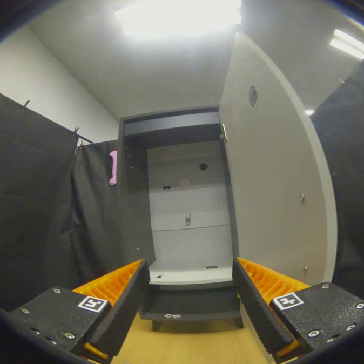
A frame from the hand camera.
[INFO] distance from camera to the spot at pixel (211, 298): 55 centimeters
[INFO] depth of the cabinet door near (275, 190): 23 centimeters
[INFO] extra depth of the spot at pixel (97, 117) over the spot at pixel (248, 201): 175 centimeters
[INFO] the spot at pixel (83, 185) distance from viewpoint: 113 centimeters
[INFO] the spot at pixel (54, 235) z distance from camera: 86 centimeters
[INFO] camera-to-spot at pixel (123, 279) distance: 11 centimeters
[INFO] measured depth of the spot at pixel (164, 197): 79 centimeters
